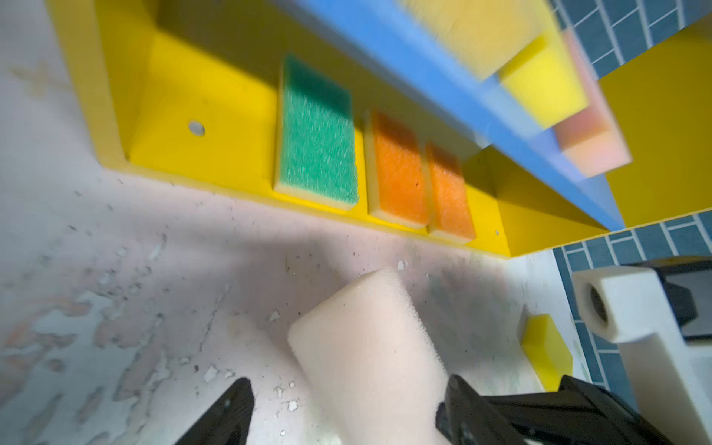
* **fingertips to the small yellow sponge located at (540,78):** 18 centimetres
* **lateral correction for the orange sponge located at (451,217):** right
* **closer to gripper tips (the pink sponge located at (592,142), the green sponge located at (315,170)):** the green sponge
* **the orange sponge located at (451,217) forward distance from tips along the gripper's pointing direction:** 22 centimetres
